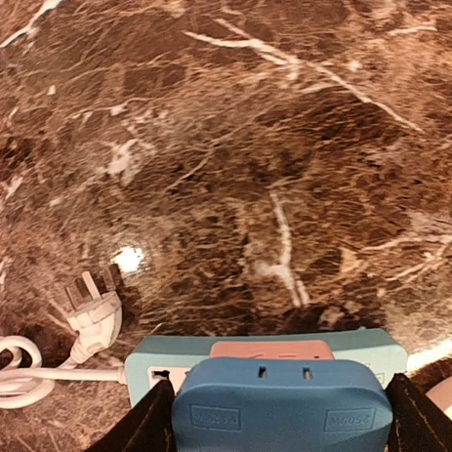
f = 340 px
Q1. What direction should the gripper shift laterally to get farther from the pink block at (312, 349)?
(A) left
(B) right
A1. (A)

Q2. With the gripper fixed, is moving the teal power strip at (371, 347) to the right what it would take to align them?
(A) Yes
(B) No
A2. (B)

